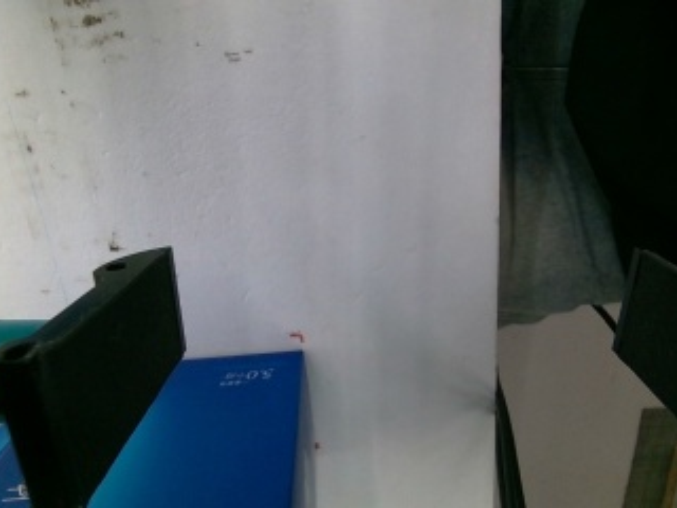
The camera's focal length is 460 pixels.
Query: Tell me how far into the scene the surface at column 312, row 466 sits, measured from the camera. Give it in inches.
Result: 12.8 in
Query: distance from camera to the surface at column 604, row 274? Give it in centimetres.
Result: 40.1 cm
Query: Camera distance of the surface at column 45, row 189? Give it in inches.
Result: 11.7 in
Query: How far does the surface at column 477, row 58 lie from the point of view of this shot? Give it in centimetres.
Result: 28.2 cm
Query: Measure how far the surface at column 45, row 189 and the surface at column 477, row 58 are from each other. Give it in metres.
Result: 0.283 m
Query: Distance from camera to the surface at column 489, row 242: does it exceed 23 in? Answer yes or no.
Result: no
